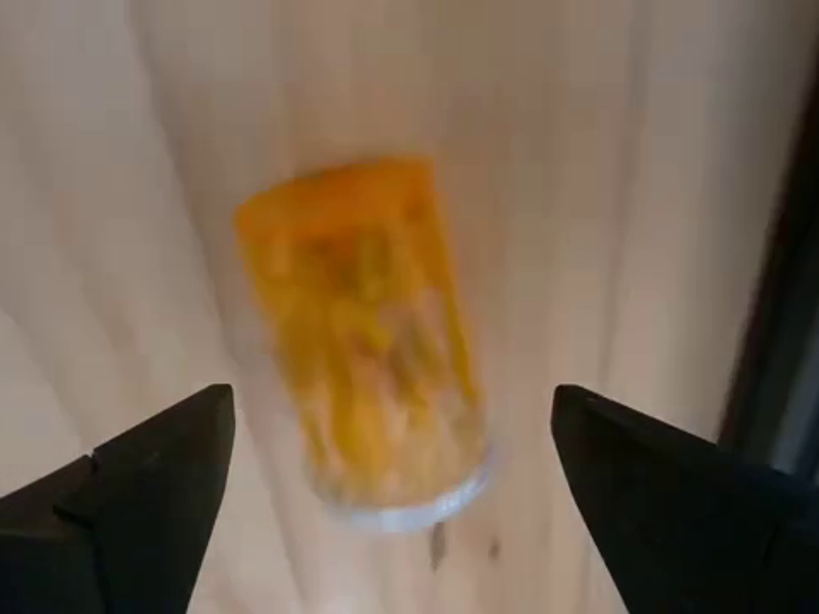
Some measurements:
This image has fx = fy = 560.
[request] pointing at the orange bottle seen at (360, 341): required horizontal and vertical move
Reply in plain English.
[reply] Correction is 7 mm left and 3 mm up.
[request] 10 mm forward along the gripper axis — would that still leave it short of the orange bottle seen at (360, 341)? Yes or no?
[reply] Yes.
